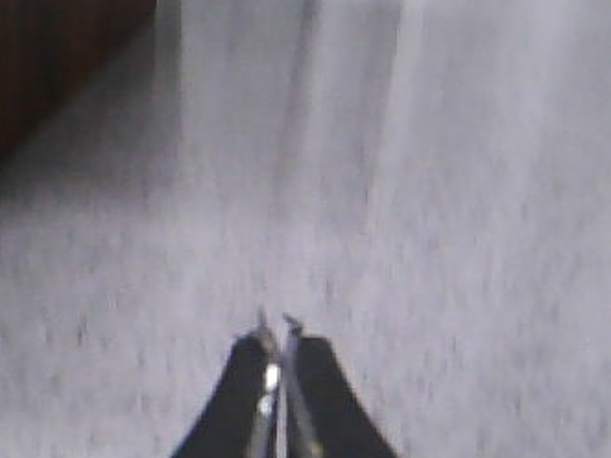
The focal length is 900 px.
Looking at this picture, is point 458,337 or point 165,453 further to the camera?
point 458,337

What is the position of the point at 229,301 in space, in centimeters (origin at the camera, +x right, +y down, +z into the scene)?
(-2.0, 2.0, 24.6)

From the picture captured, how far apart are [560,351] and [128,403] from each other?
111mm

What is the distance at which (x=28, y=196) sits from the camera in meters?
0.285

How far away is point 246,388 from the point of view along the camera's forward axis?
99 mm

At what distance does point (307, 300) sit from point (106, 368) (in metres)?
0.059

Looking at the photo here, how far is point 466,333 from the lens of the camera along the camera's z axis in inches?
9.57

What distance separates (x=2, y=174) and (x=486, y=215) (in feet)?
0.527

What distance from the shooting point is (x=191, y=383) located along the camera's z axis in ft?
0.708

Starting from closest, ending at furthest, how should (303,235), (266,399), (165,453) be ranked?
(266,399), (165,453), (303,235)

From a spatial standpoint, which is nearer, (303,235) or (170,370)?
(170,370)

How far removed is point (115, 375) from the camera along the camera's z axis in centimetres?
21.7

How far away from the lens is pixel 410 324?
0.799 ft

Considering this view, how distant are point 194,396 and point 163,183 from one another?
0.340 feet

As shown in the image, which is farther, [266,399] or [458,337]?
[458,337]

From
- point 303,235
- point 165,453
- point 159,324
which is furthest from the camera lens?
point 303,235

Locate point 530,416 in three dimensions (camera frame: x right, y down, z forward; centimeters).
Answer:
(5.3, 4.4, 21.8)

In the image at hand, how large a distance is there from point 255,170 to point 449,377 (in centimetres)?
11.6

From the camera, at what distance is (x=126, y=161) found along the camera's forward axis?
0.309 meters

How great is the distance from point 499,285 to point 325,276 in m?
0.051

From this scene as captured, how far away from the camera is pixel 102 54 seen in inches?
14.84

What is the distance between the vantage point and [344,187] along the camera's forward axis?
1.015ft

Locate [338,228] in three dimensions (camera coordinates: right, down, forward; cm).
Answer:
(1.0, 0.0, 28.4)
